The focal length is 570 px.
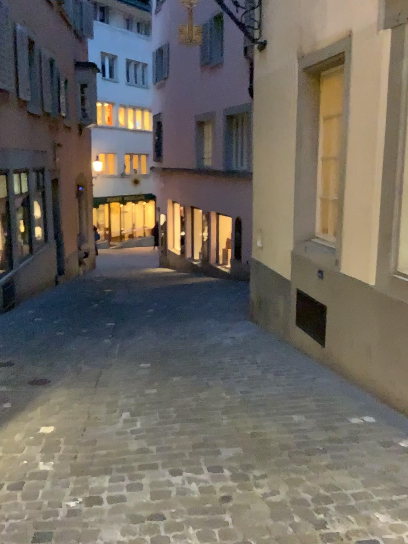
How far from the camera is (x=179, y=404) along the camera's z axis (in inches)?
163

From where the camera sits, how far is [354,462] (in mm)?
3046

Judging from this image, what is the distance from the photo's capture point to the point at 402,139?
388 cm

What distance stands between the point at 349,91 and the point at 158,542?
11.9 feet

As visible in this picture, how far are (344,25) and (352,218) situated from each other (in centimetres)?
158

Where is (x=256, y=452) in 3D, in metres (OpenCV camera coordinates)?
(0.30, 1.03, 3.24)

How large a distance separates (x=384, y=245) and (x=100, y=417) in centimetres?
235

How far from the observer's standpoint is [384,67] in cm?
391

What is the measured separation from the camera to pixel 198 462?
312 cm

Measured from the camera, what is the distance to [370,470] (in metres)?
2.94

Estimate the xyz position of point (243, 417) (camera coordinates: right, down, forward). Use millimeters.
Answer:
(266, 984, 3827)

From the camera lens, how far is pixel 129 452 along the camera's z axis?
3267 mm

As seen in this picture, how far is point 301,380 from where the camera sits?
4675 mm

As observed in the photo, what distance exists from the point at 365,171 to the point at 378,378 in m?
1.56

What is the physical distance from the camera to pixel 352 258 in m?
4.57

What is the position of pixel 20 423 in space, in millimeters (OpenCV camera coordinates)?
(-1195, 985, 3716)
